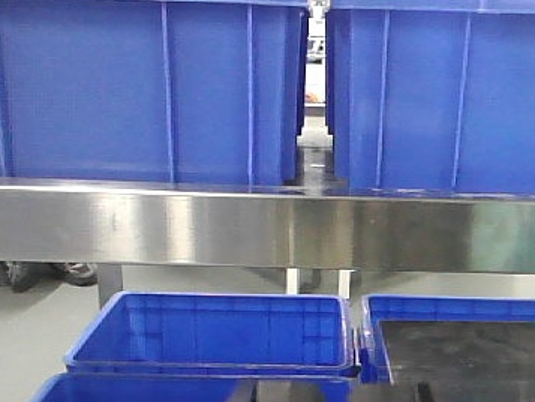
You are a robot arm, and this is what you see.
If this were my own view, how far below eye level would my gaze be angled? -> 13 deg
